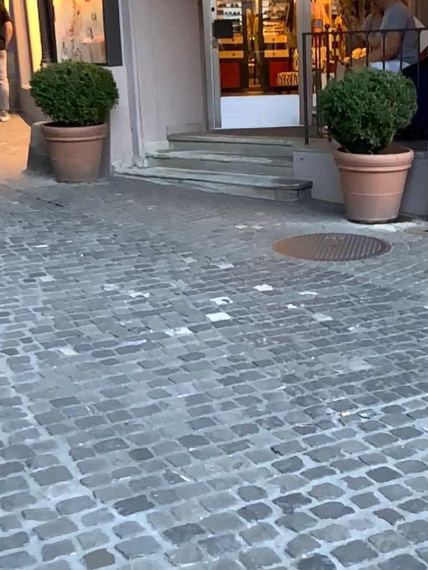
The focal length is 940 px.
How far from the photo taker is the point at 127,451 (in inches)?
120

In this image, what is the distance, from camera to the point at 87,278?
199 inches

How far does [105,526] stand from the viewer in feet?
8.50

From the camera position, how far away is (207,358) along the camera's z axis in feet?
12.7

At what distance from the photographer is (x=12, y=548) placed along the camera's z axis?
2.50 metres

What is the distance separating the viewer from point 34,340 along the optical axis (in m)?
4.12

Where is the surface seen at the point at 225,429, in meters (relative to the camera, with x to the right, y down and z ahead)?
(0.04, 0.48, 3.21)

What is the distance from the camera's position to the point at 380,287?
4.91 meters

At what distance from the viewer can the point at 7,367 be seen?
12.5 ft

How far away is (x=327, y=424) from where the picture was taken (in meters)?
3.23
